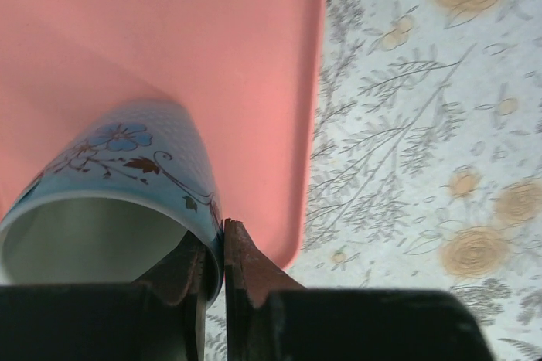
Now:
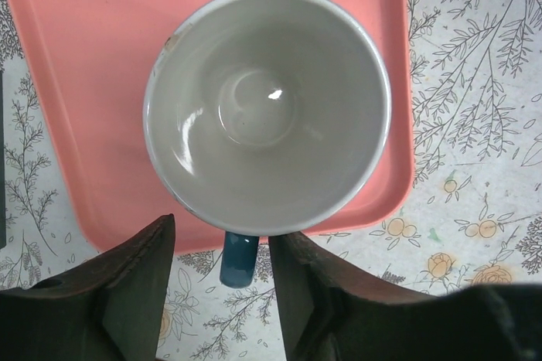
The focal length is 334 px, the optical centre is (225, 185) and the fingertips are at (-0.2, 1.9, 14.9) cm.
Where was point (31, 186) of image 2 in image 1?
out of view
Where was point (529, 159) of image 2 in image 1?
[412, 249]
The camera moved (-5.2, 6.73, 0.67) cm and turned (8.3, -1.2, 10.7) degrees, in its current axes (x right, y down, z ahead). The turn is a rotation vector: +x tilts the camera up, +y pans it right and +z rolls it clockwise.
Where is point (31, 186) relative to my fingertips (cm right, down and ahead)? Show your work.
Same point in image 1: out of view, so can't triangulate
Estimated depth ≈ 23.6 cm
Right of the camera ≈ -13.9 cm
Down from the camera ≈ 0.1 cm
Offset = (right, down, depth) − fingertips = (-13.9, 0.1, 23.6) − (-0.2, 1.9, 14.9) = (-13.7, -1.8, 8.7) cm
Would the fingertips close on that exact spot? no
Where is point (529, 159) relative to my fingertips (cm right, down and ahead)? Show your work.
Same point in image 1: (412, 249)
Lens distortion: small
With the camera's turn undone = (412, 249) rotated by (-8.3, 1.2, -10.7) degrees = (441, 263)
Disparity in y = 263 − 159 = 104 px
Pixels from centre = 263 − 185 = 78 px
Depth = (focal length × move down − pixels from centre × move ahead) / disparity = (334 × 6.73 − 78 × 0.67) / 104 = (2247.82 − 52.26) / 104 = 2195.56 / 104 = 21.1 cm
Right of the camera ≈ 19.5 cm
Down from the camera ≈ -1.7 cm
Offset = (right, down, depth) − fingertips = (19.5, -1.7, 21.1) − (-0.2, 1.9, 14.9) = (19.7, -3.6, 6.2) cm
Would the fingertips close on that exact spot? no
